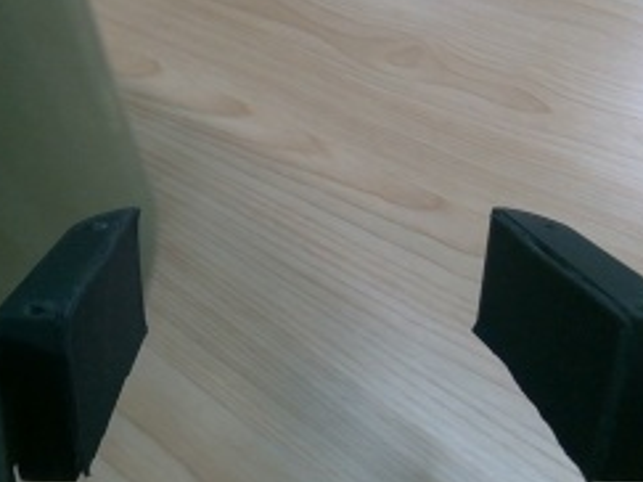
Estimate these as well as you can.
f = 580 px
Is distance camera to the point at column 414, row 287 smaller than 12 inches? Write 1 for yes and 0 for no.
1

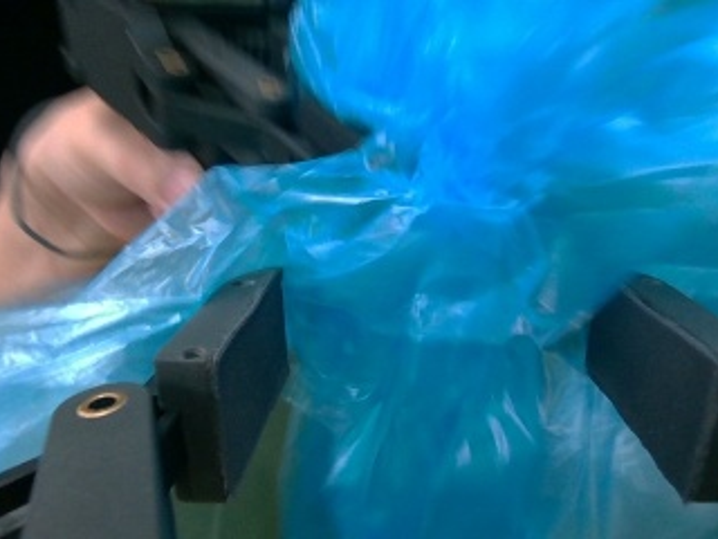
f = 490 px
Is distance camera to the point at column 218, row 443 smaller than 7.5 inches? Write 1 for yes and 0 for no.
1

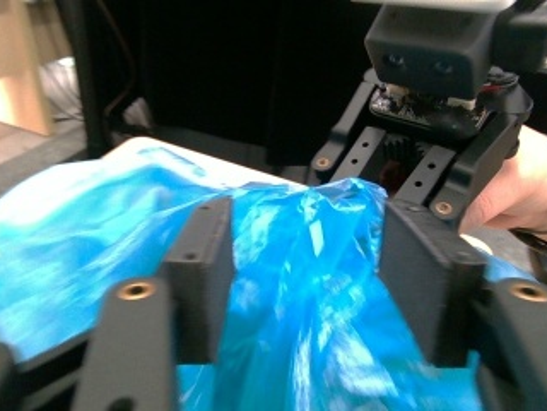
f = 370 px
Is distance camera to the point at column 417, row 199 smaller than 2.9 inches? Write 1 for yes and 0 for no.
0

